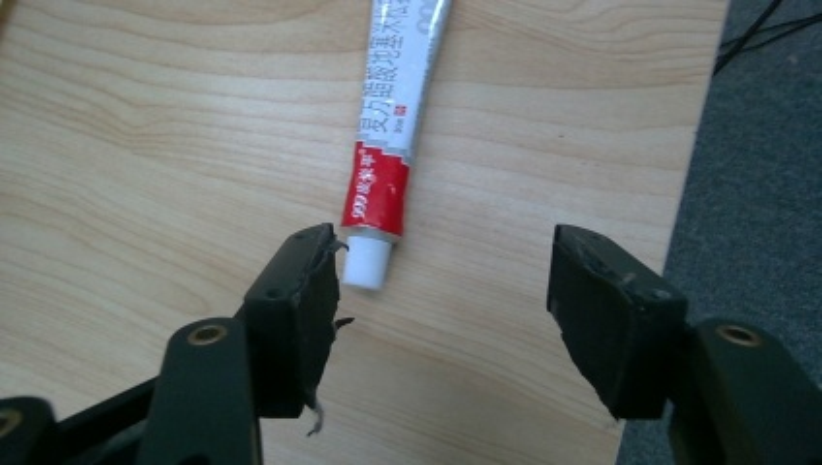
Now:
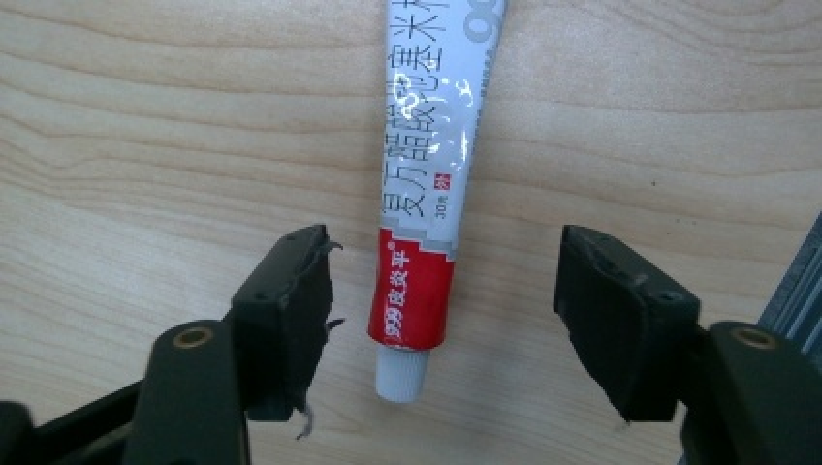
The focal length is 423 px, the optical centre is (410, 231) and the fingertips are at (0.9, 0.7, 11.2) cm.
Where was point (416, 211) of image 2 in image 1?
[381, 129]
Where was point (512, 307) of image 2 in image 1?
[461, 233]
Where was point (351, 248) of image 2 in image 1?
[336, 185]
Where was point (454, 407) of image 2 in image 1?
[416, 331]
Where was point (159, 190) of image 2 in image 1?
[204, 142]
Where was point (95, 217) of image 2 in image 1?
[151, 162]
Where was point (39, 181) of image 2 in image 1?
[119, 136]
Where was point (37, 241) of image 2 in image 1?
[102, 180]
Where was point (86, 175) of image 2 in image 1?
[153, 132]
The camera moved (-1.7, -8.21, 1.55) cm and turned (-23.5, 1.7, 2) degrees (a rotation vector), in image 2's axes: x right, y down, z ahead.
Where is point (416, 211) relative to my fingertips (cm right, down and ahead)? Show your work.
Match in image 1: (381, 129)
Lens distortion: small
Without the rotation = (381, 129) rotated by (23.5, -1.7, -2) degrees = (353, -87)
Disparity in y = -87 − 211 = -298 px
Pixels from centre = -87 − 231 = -318 px
Depth = (focal length × move down − pixels from centre × move ahead) ÷ disparity = (423 × (-8.21) − (-318) × 1.55) ÷ (-298) = (-3472.83 − (-492.9)) ÷ (-298) = -2979.93 ÷ (-298) = 10.0 cm
Right of the camera = (x − centre x) × depth ÷ focal length = (416 − 410) × 10.0 ÷ 423 = 0.1 cm
Down from the camera = (y − centre y) × depth ÷ focal length = (211 − 231) × 10.0 ÷ 423 = -0.5 cm
Offset = (right, down, depth) − fingertips = (0.1, -0.5, 10.0) − (0.9, 0.7, 11.2) = (-0.8, -1.2, -1.2) cm
Between the fingers? maybe
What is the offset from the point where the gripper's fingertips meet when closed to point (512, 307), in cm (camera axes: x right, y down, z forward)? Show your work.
Match in image 1: (461, 233)
Lens distortion: small
Without the rotation = (461, 233) rotated by (23.5, -1.7, -2) degrees = (449, 48)
Disparity in y = 48 − 307 = -259 px
Pixels from centre = 48 − 231 = -183 px
Depth = (focal length × move down − pixels from centre × move ahead) ÷ disparity = (423 × (-8.21) − (-183) × 1.55) ÷ (-259) = (-3472.83 − (-283.65)) ÷ (-259) = -3189.18 ÷ (-259) = 12.3 cm
Right of the camera = (x − centre x) × depth ÷ focal length = (512 − 410) × 12.3 ÷ 423 = 3.0 cm
Down from the camera = (y − centre y) × depth ÷ focal length = (307 − 231) × 12.3 ÷ 423 = 2.2 cm
Offset = (right, down, depth) − fingertips = (3.0, 2.2, 12.3) − (0.9, 0.7, 11.2) = (2.1, 1.5, 1.1) cm
Between the fingers? maybe
